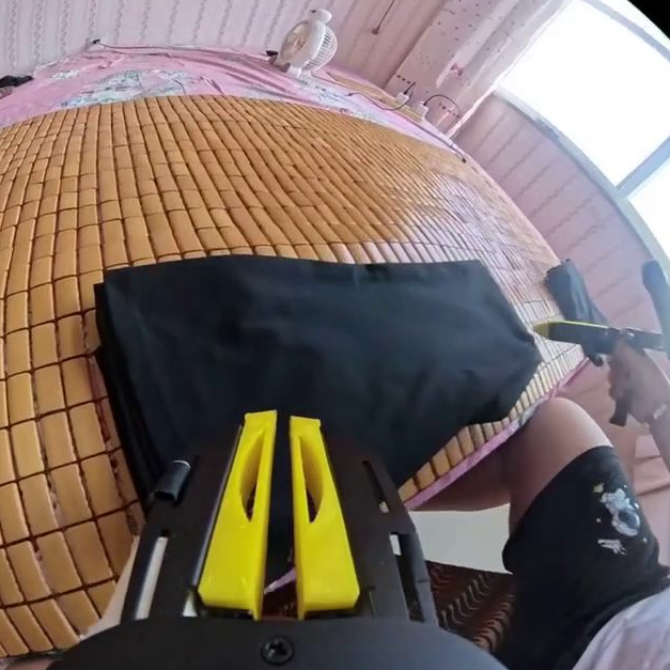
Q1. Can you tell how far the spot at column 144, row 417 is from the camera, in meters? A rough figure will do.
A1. Around 0.17 m.

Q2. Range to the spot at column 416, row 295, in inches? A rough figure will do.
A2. Around 14 in.

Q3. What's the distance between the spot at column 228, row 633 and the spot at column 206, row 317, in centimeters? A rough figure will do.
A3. Around 22 cm.

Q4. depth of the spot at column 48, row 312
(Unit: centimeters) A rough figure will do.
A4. Around 18 cm.

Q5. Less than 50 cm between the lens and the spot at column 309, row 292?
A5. Yes.

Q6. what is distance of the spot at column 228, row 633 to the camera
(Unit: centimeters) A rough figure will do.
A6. Around 3 cm.

